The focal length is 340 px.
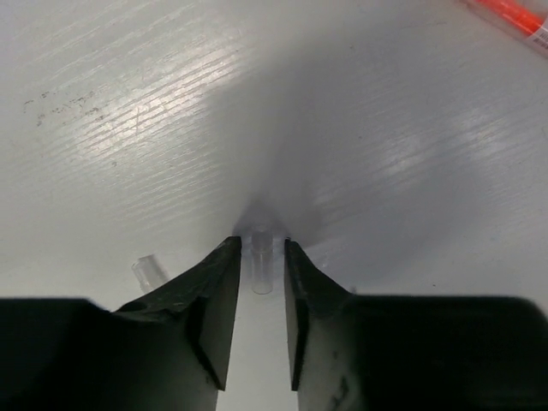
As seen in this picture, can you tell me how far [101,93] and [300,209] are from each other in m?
0.088

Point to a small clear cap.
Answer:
(261, 266)

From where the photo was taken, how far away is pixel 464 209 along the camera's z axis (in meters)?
0.144

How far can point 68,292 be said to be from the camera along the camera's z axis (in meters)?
0.163

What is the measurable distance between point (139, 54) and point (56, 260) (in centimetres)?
10.2

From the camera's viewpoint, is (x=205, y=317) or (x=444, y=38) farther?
(x=444, y=38)

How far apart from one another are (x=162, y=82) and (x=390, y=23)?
3.21 inches

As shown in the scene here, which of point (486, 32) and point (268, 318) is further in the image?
point (268, 318)

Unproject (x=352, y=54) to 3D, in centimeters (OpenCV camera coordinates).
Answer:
(2.7, -5.4, 11.6)

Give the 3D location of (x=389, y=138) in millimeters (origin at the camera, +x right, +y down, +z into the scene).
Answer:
(45, -27, 130)

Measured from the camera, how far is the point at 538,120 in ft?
0.418

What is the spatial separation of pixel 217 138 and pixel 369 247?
8.2 centimetres

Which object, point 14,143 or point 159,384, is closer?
point 159,384

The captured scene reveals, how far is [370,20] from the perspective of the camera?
11.2 cm

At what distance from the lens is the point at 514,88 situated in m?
0.122

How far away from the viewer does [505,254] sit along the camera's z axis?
156mm

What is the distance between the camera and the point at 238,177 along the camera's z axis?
13.7 centimetres

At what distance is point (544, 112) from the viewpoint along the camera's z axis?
0.126m
